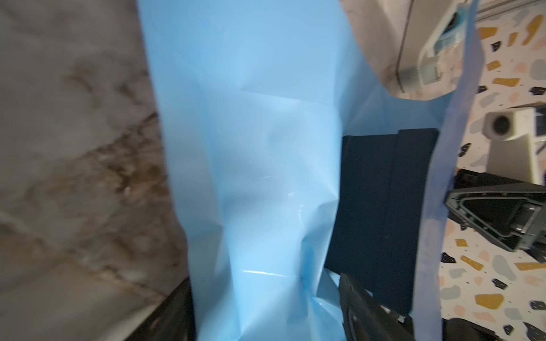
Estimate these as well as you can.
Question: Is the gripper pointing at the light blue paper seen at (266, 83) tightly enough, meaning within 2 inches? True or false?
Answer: false

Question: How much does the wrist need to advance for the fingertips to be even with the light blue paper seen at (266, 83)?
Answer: 4.2 centimeters

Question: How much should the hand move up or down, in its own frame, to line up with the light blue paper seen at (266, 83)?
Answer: 8.5 centimeters up

